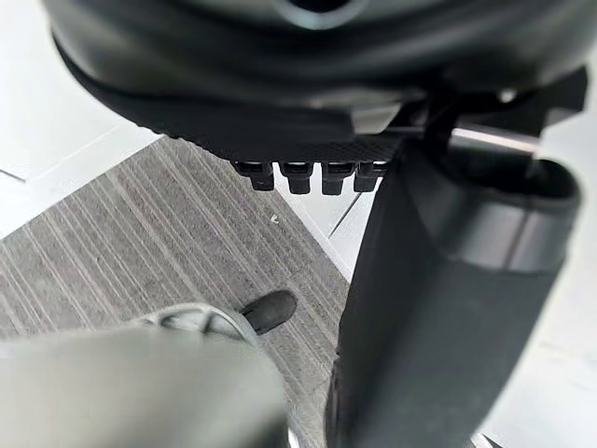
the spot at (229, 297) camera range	60.0 cm
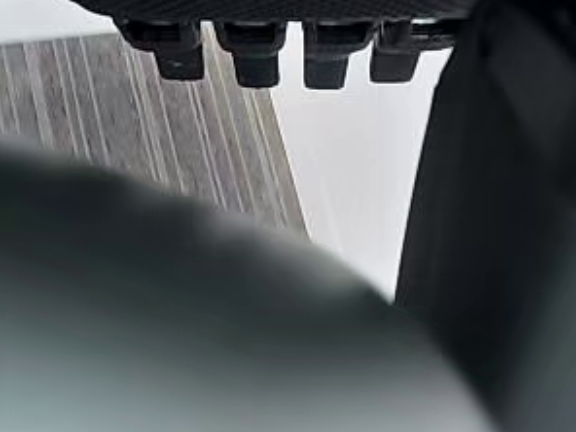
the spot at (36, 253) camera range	5.9 cm
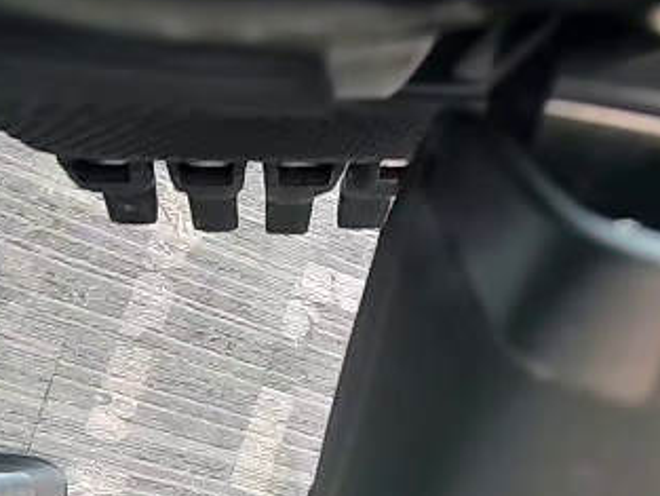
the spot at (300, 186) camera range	11.1 cm
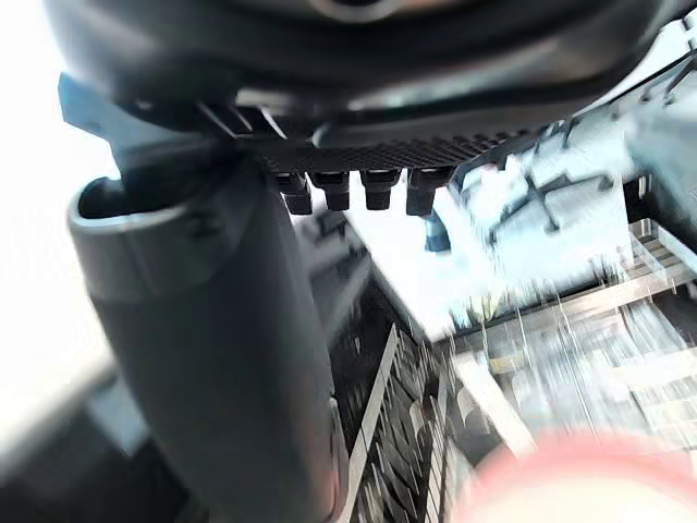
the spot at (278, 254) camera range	6.2 cm
